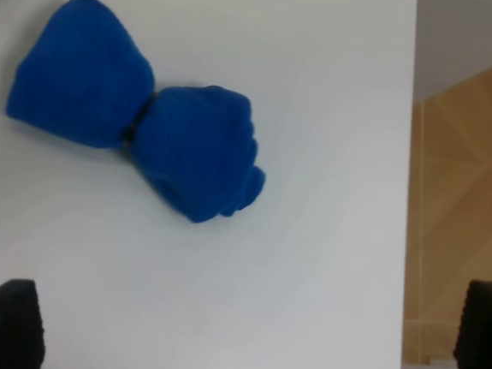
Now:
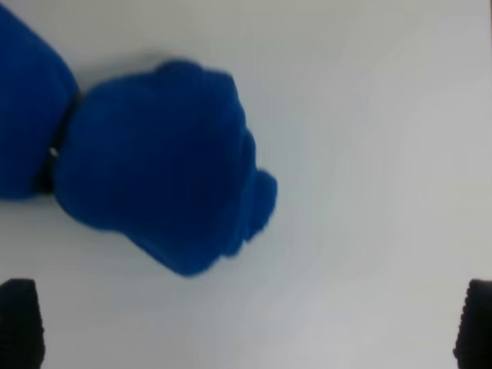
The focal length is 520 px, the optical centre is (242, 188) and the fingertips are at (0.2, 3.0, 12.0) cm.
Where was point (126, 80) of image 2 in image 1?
[187, 89]
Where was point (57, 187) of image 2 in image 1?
[136, 142]
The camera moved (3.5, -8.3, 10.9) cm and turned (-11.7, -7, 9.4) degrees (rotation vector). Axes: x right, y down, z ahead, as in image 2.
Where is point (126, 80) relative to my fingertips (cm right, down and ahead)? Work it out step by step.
Match in image 1: (187, 89)
Lens distortion: small
Without the rotation = (187, 89) rotated by (11.7, 7, -9.4) degrees = (224, -20)
Disparity in y = -20 - 80 = -100 px
Pixels from centre = -20 - 188 = -208 px
Depth = (focal length * move down - pixels from centre * move ahead) / disparity = (520 * (-8.3) - (-208) * 10.9) / (-100) = (-4316 - (-2267.2)) / (-100) = -2048.8 / (-100) = 20.5 cm
Right of the camera = (x - centre x) * depth / focal length = (126 - 242) * 20.5 / 520 = -4.6 cm
Down from the camera = (y - centre y) * depth / focal length = (80 - 188) * 20.5 / 520 = -4.3 cm
From the fingertips = (right, down, depth) - fingertips = (-4.6, -4.3, 20.5) - (0.2, 3.0, 12.0) = (-4.8, -7.3, 8.5) cm
Between the fingers? no
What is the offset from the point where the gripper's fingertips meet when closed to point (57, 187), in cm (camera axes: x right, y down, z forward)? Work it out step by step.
Match in image 1: (136, 142)
Lens distortion: small
Without the rotation = (136, 142) rotated by (11.7, 7, -9.4) degrees = (183, 47)
Disparity in y = 47 - 187 = -140 px
Pixels from centre = 47 - 188 = -141 px
Depth = (focal length * move down - pixels from centre * move ahead) / disparity = (520 * (-8.3) - (-141) * 10.9) / (-140) = (-4316 - (-1536.9)) / (-140) = -2779.1 / (-140) = 19.9 cm
Right of the camera = (x - centre x) * depth / focal length = (57 - 242) * 19.9 / 520 = -7.1 cm
Down from the camera = (y - centre y) * depth / focal length = (187 - 188) * 19.9 / 520 = 0.0 cm
From the fingertips = (right, down, depth) - fingertips = (-7.1, 0.0, 19.9) - (0.2, 3.0, 12.0) = (-7.3, -3.0, 7.9) cm
Between the fingers? no
